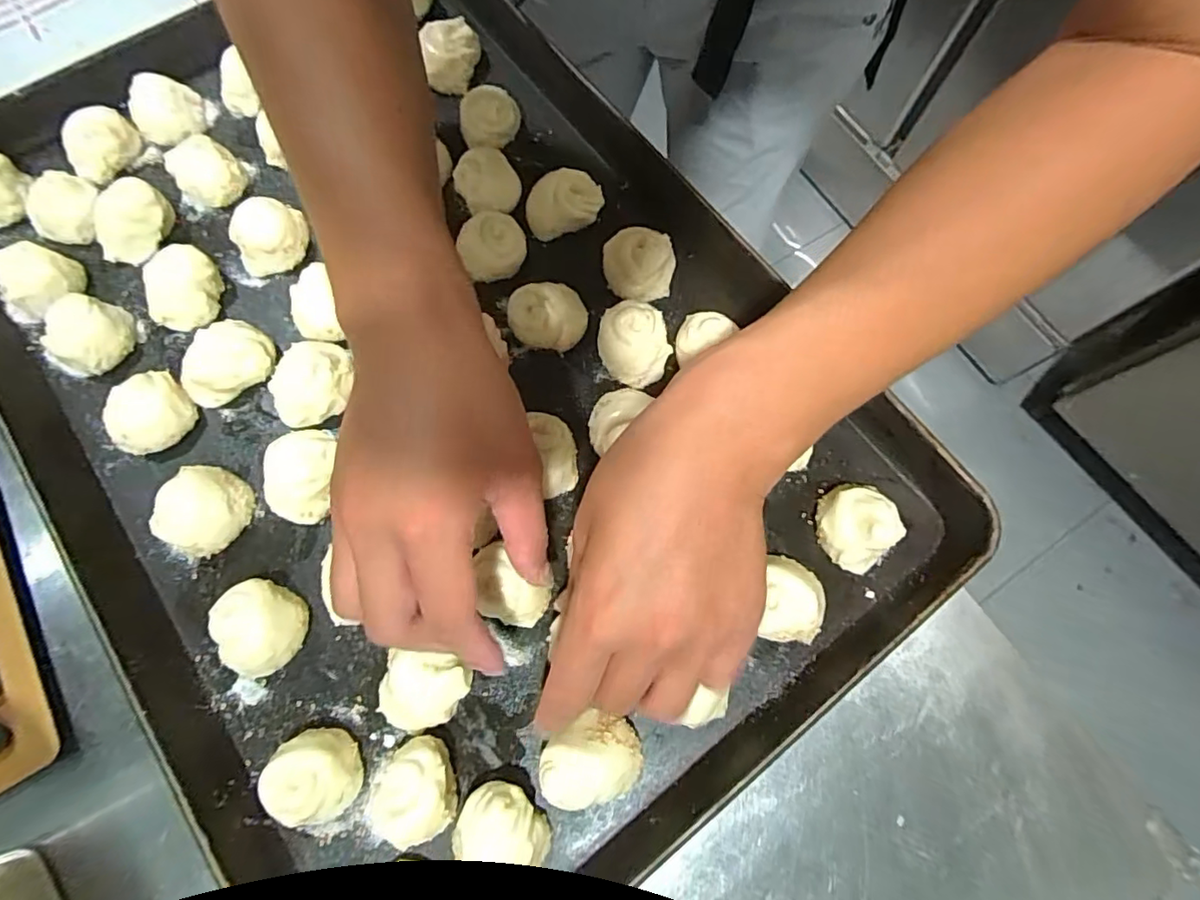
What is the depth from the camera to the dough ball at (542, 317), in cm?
35.2
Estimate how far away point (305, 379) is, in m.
0.325
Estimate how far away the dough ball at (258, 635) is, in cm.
29.4
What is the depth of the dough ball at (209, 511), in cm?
31.2
